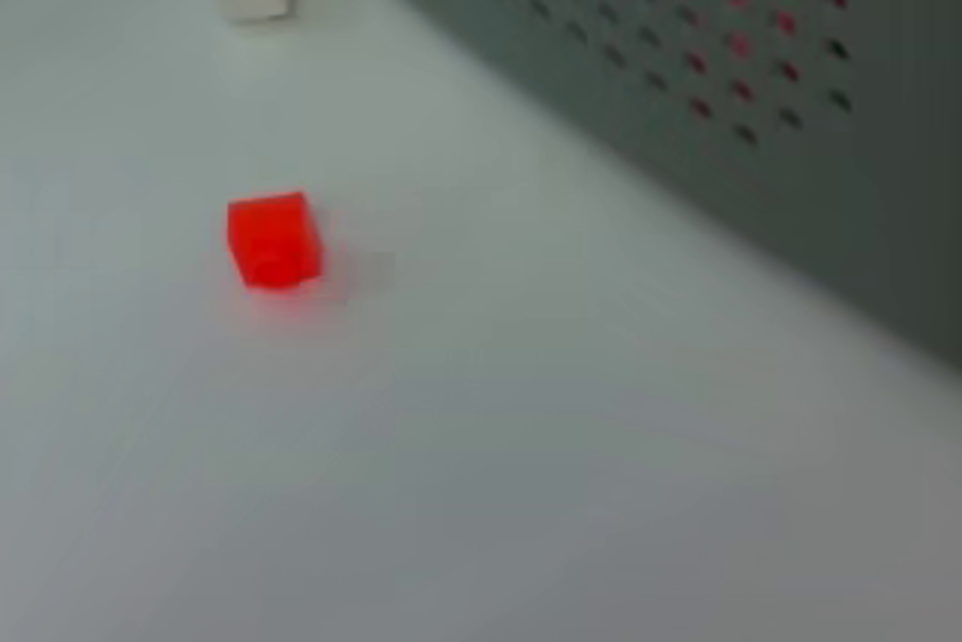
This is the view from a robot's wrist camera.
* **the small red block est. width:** 0.016 meters.
